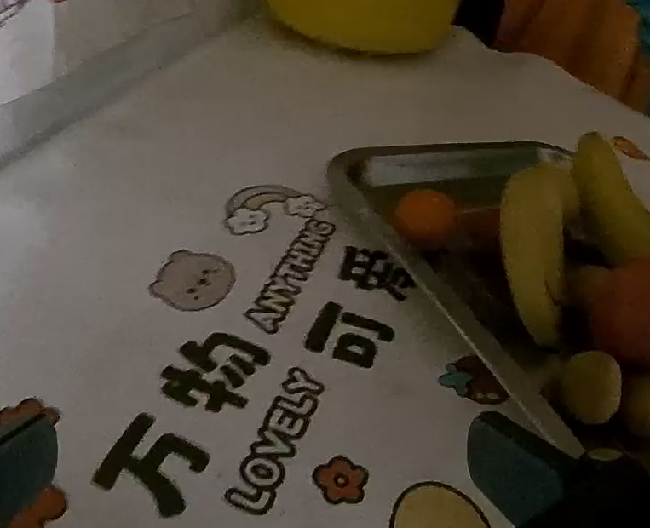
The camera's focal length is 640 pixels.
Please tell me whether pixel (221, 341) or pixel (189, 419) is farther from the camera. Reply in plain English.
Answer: The farther one is pixel (221, 341).
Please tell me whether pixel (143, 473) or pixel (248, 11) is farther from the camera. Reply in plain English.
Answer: The farther one is pixel (248, 11).
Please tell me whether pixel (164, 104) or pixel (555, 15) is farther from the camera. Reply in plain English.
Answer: The farther one is pixel (555, 15).
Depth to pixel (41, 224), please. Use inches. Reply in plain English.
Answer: 11.2 inches or so.
